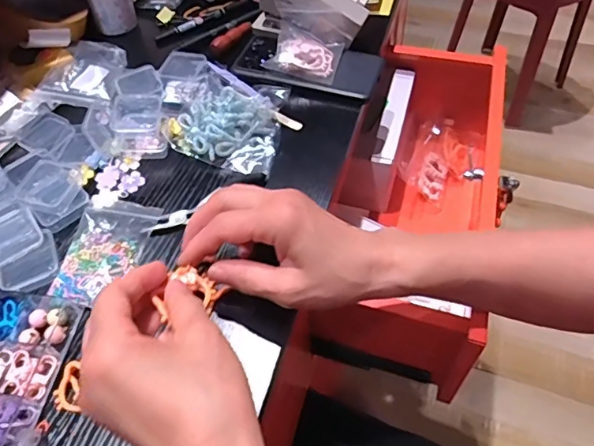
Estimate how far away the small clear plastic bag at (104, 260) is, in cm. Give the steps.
Opposite edges: (128, 202), (82, 305)
Real size ≈ 9.3 cm
Apparent size = √((128 − 82)² + (305 − 202)²) = 113 px
Focal length ≈ 500 px
Depth = focal length × real size ÷ apparent size = 500 × 9.3 ÷ 113 = 41.2 cm
